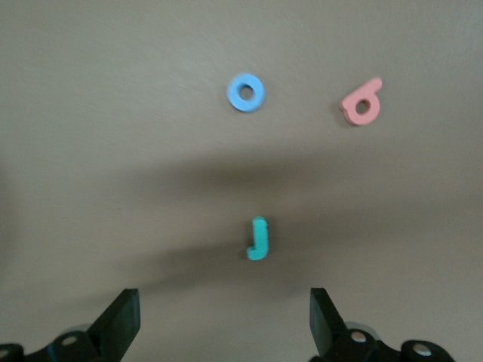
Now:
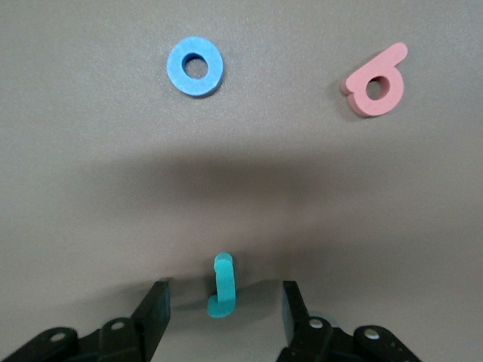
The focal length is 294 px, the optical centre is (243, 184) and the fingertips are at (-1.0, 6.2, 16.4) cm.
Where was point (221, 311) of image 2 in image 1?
[258, 255]
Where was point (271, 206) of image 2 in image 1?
[291, 185]
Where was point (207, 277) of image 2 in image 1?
[246, 234]
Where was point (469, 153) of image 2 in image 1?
[425, 149]
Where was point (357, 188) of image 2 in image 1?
[350, 173]
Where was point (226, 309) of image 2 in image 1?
[261, 254]
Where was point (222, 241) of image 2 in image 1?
[257, 208]
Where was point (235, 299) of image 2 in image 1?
[267, 247]
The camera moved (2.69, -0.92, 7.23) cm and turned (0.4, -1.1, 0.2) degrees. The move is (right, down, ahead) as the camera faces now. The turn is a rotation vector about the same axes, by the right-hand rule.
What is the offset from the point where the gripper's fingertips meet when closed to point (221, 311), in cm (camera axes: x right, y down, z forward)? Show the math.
Match in image 1: (258, 255)
Lens distortion: small
Corrected for the turn = (258, 255) rotated by (-0.4, 1.1, -0.2) degrees = (264, 257)
Shift in y = 257 - 311 = -54 px
Pixels from centre = 257 - 184 = 73 px
Depth = (focal length * move down - pixels from centre * move ahead) / shift = (294 * (-0.92) - 73 * 7.23) / (-54) = (-270.48 - 527.79) / (-54) = -798.27 / (-54) = 14.8 cm
Right of the camera = (x - centre x) * depth / focal length = (221 - 243) * 14.8 / 294 = -1.1 cm
Down from the camera = (y - centre y) * depth / focal length = (311 - 184) * 14.8 / 294 = 6.4 cm
From the fingertips = (right, down, depth) - fingertips = (-1.1, 6.4, 14.8) - (-1.0, 6.2, 16.4) = (-0.1, 0.2, -1.6) cm
Is that point where the fingertips would close? yes
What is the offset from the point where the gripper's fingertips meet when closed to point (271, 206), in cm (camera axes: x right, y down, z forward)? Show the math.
Match in image 1: (291, 185)
Lens distortion: small
Corrected for the turn = (291, 185) rotated by (-0.4, 1.1, -0.2) degrees = (297, 187)
Shift in x = 297 - 271 = 26 px
Pixels from centre = 297 - 243 = 54 px
Depth = (focal length * move right - pixels from centre * move ahead) / shift = (294 * 2.69 - 54 * 7.23) / 26 = (790.86 - 390.42) / 26 = 400.44 / 26 = 15.4 cm
Right of the camera = (x - centre x) * depth / focal length = (271 - 243) * 15.4 / 294 = 1.5 cm
Down from the camera = (y - centre y) * depth / focal length = (206 - 184) * 15.4 / 294 = 1.2 cm
From the fingertips = (right, down, depth) - fingertips = (1.5, 1.2, 15.4) - (-1.0, 6.2, 16.4) = (2.5, -5.0, -1.0) cm
Is that point where the fingertips would close? no
